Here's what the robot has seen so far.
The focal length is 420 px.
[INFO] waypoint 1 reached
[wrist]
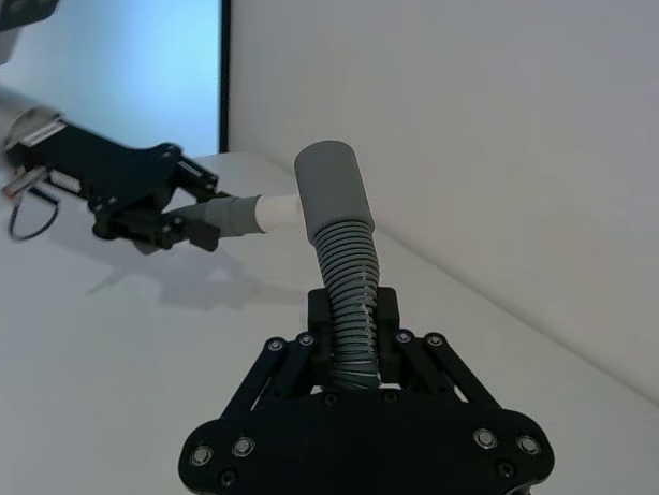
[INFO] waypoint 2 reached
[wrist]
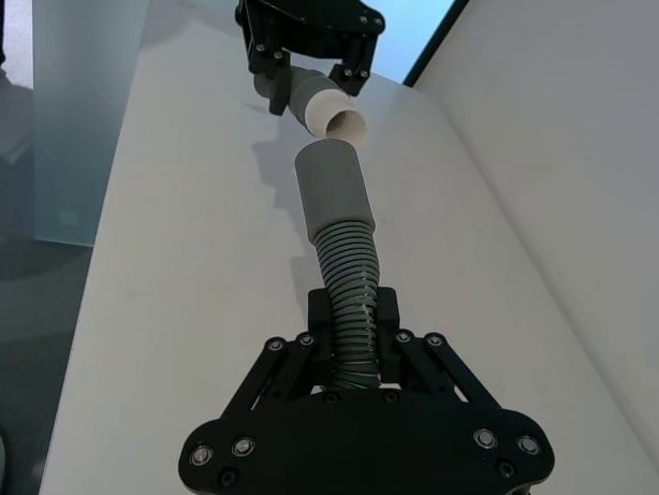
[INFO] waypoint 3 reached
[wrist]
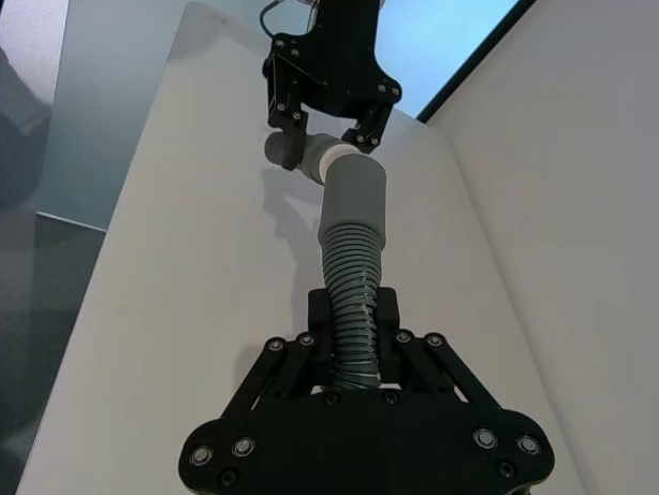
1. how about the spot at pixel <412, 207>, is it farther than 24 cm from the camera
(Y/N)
Y.
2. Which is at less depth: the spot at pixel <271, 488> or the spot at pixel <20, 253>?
The spot at pixel <271, 488>.
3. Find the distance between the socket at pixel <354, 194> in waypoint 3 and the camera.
About 18.7 cm.
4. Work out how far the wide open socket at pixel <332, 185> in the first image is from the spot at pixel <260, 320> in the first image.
About 27.2 cm.
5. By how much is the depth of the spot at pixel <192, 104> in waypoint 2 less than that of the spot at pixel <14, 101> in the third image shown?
88.8 cm.
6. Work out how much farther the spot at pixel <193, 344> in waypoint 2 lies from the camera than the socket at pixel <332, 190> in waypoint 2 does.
About 9.5 cm.
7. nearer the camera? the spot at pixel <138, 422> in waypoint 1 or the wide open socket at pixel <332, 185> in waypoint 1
The wide open socket at pixel <332, 185> in waypoint 1.
